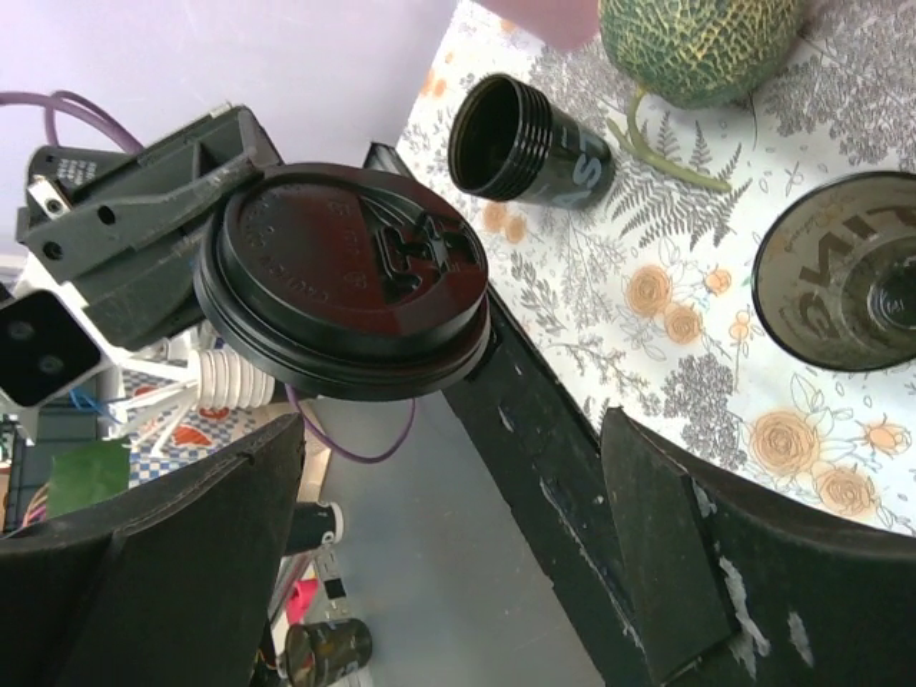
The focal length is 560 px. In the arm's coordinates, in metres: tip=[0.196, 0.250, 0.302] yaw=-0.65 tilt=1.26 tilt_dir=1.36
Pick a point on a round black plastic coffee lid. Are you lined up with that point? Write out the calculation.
Round black plastic coffee lid: pixel (338, 275)
Where the gripper would land if lowered straight down: (860, 435)
Error right in the picture ≈ -0.016 m
Error up in the picture ≈ 0.039 m
Picture right, in the arm's axes = (cos(yaw), sin(yaw)) = (cos(-0.65), sin(-0.65)) = (0.796, -0.605)
Picture up, in the arm's axes = (-sin(yaw), cos(yaw)) = (0.605, 0.796)
Move = error right × picture right + error up × picture up = -0.016 × (0.796, -0.605) + 0.039 × (0.605, 0.796) = (0.011, 0.041) m
Goal = tip + move = (0.196, 0.250) + (0.011, 0.041) = (0.207, 0.291) m
Length of the move = √(0.011² + 0.041²) = 0.042 m
Lined up (within 0.02 m)? 0.042 ≥ 0.02, so no
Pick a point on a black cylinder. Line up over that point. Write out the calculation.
Black cylinder: pixel (517, 149)
Where the gripper would land if lowered straight down: (860, 435)
Error right in the picture ≈ -0.144 m
Error up in the picture ≈ 0.197 m
Picture right, in the arm's axes = (cos(yaw), sin(yaw)) = (cos(-0.65), sin(-0.65)) = (0.796, -0.605)
Picture up, in the arm's axes = (-sin(yaw), cos(yaw)) = (0.605, 0.796)
Move = error right × picture right + error up × picture up = -0.144 × (0.796, -0.605) + 0.197 × (0.605, 0.796) = (0.005, 0.244) m
Goal = tip + move = (0.196, 0.250) + (0.005, 0.244) = (0.201, 0.494) m
Length of the move = √(0.005² + 0.244²) = 0.244 m
Already lined up (within 0.02 m)? 0.244 ≥ 0.02, so no
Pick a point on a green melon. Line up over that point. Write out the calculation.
Green melon: pixel (697, 53)
Where the gripper would land if lowered straight down: (860, 435)
Error right in the picture ≈ -0.026 m
Error up in the picture ≈ 0.214 m
Picture right, in the arm's axes = (cos(yaw), sin(yaw)) = (cos(-0.65), sin(-0.65)) = (0.796, -0.605)
Picture up, in the arm's axes = (-sin(yaw), cos(yaw)) = (0.605, 0.796)
Move = error right × picture right + error up × picture up = -0.026 × (0.796, -0.605) + 0.214 × (0.605, 0.796) = (0.109, 0.186) m
Goal = tip + move = (0.196, 0.250) + (0.109, 0.186) = (0.305, 0.436) m
Length of the move = √(0.109² + 0.186²) = 0.216 m
Already lined up (within 0.02 m)? 0.216 ≥ 0.02, so no
